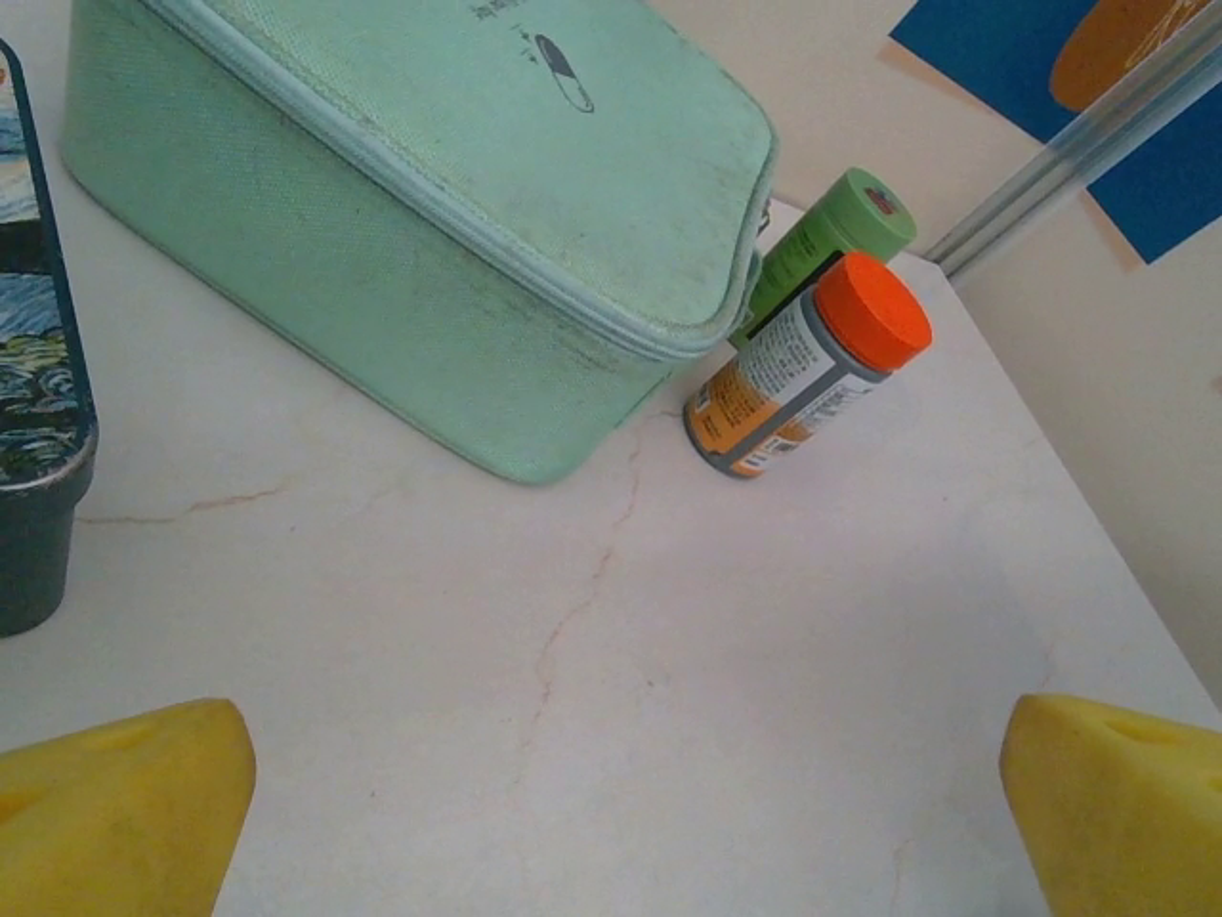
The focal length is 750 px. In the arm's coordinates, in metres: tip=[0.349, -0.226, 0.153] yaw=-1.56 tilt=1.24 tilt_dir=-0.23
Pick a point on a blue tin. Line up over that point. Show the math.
Blue tin: pixel (29, 440)
Where the gripper would land: (305, 916)
Error right in the picture ~ -0.086 m
Error up in the picture ~ 0.055 m
Picture right, in the arm's axes = (cos(yaw), sin(yaw)) = (cos(-1.56), sin(-1.56)) = (0.011, -1.000)
Picture up, in the arm's axes = (-sin(yaw), cos(yaw)) = (1.000, 0.011)
Move = error right * picture right + error up * picture up = -0.086 * (0.011, -1.000) + 0.055 * (1.000, 0.011) = (0.054, 0.087) m
New position = tip + move = (0.349, -0.226) + (0.054, 0.087) = (0.403, -0.139) m
Distance to move = sqrt(0.054**2 + 0.087**2) = 0.102 m
Lined up before moving (within 0.02 m)? 0.102 >= 0.02, so no
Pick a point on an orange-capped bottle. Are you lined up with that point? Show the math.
Orange-capped bottle: pixel (802, 373)
Where the gripper would land: (305, 916)
Error right in the picture ~ 0.134 m
Error up in the picture ~ 0.201 m
Picture right, in the arm's axes = (cos(yaw), sin(yaw)) = (cos(-1.56), sin(-1.56)) = (0.011, -1.000)
Picture up, in the arm's axes = (-sin(yaw), cos(yaw)) = (1.000, 0.011)
Move = error right * picture right + error up * picture up = 0.134 * (0.011, -1.000) + 0.201 * (1.000, 0.011) = (0.202, -0.132) m
New position = tip + move = (0.349, -0.226) + (0.202, -0.132) = (0.551, -0.358) m
Distance to move = sqrt(0.202**2 + (-0.132)**2) = 0.241 m
Lined up (within 0.02 m)? 0.241 >= 0.02, so no
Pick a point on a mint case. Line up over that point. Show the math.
Mint case: pixel (422, 213)
Where the gripper would land: (305, 916)
Error right in the picture ~ -0.033 m (as if seen from straight overhead; perspective puts the point's pixel right of the landing spot)
Error up in the picture ~ 0.162 m
Picture right, in the arm's axes = (cos(yaw), sin(yaw)) = (cos(-1.56), sin(-1.56)) = (0.011, -1.000)
Picture up, in the arm's axes = (-sin(yaw), cos(yaw)) = (1.000, 0.011)
Move = error right * picture right + error up * picture up = -0.033 * (0.011, -1.000) + 0.162 * (1.000, 0.011) = (0.162, 0.035) m
New position = tip + move = (0.349, -0.226) + (0.162, 0.035) = (0.511, -0.191) m
Distance to move = sqrt(0.162**2 + 0.035**2) = 0.166 m
Lined up before moving (within 0.02 m)? 0.166 >= 0.02, so no
